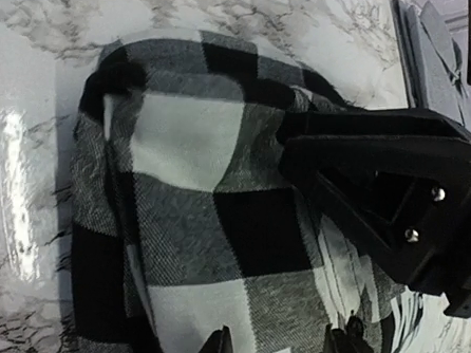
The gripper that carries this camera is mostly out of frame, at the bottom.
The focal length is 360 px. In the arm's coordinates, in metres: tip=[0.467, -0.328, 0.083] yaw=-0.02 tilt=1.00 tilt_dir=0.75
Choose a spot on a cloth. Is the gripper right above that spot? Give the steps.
Cloth: at (194, 242)
Going straight down, the gripper lands at: (153, 305)
Gap right in the image ≈ -0.005 m (measured in the arm's xy plane; from this camera angle, the point appears right of the landing spot)
Gap up in the image ≈ 0.030 m
Image right, in the arm's axes = (cos(yaw), sin(yaw)) = (cos(-0.02), sin(-0.02)) = (1.000, -0.020)
Image up, in the arm's axes = (-sin(yaw), cos(yaw)) = (0.020, 1.000)
Move = gap right × image right + gap up × image up = -0.005 × (1.000, -0.020) + 0.030 × (0.020, 1.000) = (-0.004, 0.030) m
Goal = tip + move = (0.467, -0.328) + (-0.004, 0.030) = (0.463, -0.298) m
Distance to move = √((-0.004)² + 0.030²) = 0.030 m
Lined up (within 0.02 m)? 0.030 ≥ 0.02, so no
